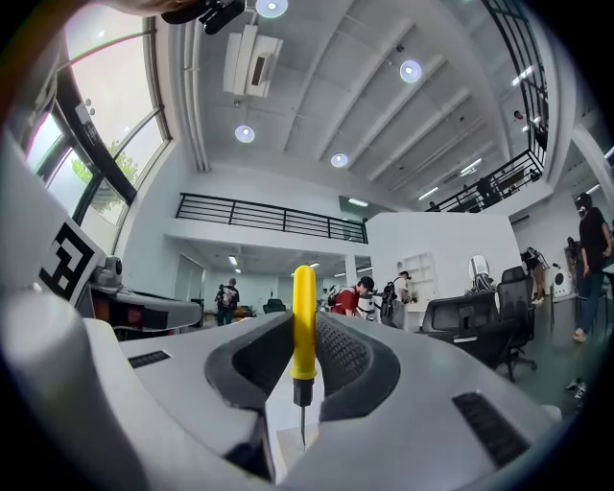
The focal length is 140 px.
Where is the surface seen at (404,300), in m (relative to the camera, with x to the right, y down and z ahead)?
(2.156, 1.280, 2.760)

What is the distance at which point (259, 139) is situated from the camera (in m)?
4.118

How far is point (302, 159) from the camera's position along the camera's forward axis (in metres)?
5.038

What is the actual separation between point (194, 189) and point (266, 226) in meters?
2.475

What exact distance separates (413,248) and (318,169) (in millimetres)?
4244

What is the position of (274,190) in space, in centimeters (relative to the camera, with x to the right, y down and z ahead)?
(-102.6, -166.5, 435.0)

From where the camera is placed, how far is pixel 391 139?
4.152 metres

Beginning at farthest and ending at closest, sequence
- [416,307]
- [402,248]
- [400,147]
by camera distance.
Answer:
[400,147], [402,248], [416,307]

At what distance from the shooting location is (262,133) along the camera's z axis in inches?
154.92

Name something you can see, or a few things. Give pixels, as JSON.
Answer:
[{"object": "screwdriver", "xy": [303, 326]}]

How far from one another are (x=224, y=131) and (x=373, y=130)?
16.185 feet

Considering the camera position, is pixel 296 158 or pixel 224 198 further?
pixel 296 158

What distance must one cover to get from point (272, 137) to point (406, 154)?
197.97 inches

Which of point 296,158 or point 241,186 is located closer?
point 241,186

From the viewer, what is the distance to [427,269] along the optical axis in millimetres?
2777

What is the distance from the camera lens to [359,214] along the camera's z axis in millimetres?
7221

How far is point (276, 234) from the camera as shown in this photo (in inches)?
147.24

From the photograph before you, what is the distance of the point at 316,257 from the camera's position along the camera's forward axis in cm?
510.4
